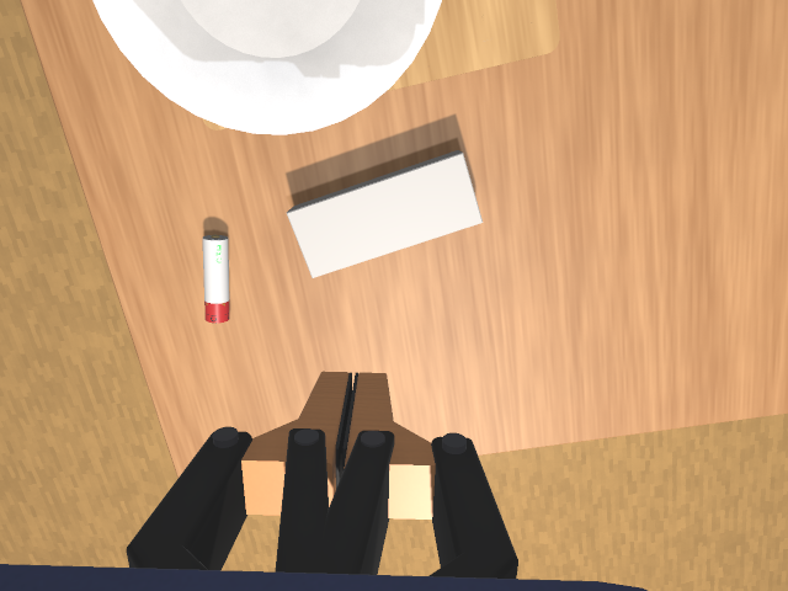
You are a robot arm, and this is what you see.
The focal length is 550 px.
1. Please estimate the fingertips' distance from the battery at (216,278).
[A] 452 millimetres
[B] 305 millimetres
[C] 206 millimetres
[D] 139 millimetres
B
2. Say whether the arm needs to shift left or right to align with the point at (557,188).
[A] left
[B] right
B
3. How much more forward travel do the fingers need to be level with the block at (385,214)?
[A] 822 millimetres
[B] 561 millimetres
[C] 261 millimetres
[D] 383 millimetres
C
